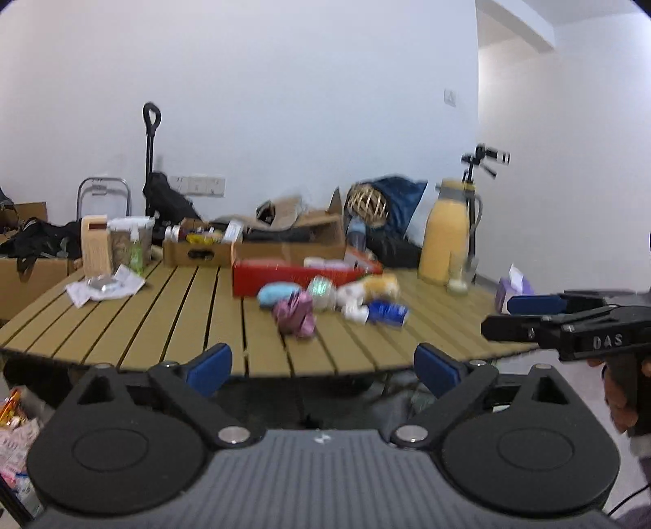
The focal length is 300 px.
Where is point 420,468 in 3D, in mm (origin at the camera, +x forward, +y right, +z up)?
(49, 19, -39)

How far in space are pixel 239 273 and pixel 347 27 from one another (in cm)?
141.7

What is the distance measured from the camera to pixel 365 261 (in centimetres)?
74.3

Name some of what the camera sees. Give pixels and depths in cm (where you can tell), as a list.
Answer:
- red-sided cardboard box (285,273): 60.0 cm
- wooden box (96,244): 56.4 cm
- purple tissue box (515,289)
- clear jar (130,244)
- slatted wooden table (163,309): 49.5 cm
- greenish-white ball (322,291): 55.9 cm

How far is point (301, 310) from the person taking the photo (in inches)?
17.76

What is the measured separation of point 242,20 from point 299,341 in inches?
57.97

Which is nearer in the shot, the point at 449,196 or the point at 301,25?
the point at 449,196

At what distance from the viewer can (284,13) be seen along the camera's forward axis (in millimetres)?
1075

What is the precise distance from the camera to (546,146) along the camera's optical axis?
1861 millimetres

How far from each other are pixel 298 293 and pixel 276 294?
94 millimetres

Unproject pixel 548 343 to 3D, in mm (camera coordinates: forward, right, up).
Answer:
(153, 145, -46)

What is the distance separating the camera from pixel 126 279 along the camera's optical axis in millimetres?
586

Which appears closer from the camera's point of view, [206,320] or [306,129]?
[206,320]

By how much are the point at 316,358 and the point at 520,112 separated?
9.541 ft

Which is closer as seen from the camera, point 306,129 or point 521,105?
point 306,129

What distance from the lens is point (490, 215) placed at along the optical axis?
2498 millimetres

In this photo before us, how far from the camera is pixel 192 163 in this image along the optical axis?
3.964 ft

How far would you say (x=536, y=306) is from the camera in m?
0.225
